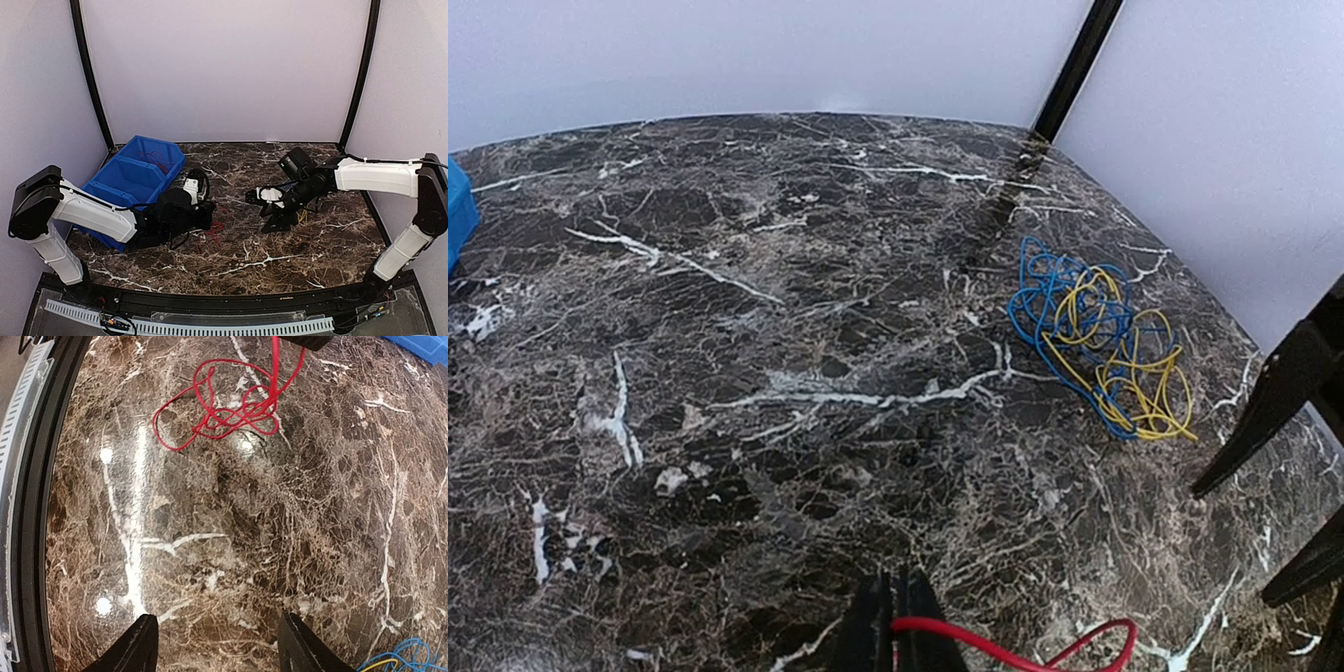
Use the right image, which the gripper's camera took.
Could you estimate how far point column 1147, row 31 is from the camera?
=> ~0.544 m
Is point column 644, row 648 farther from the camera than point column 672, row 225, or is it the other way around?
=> point column 672, row 225
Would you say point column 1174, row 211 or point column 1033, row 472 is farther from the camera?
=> point column 1174, row 211
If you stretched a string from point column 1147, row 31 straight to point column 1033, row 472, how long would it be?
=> ~0.681 m
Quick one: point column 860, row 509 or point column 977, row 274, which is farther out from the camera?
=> point column 977, row 274
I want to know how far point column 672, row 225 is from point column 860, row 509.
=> ~0.232 m
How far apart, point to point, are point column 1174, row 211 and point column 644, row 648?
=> ~0.749 m
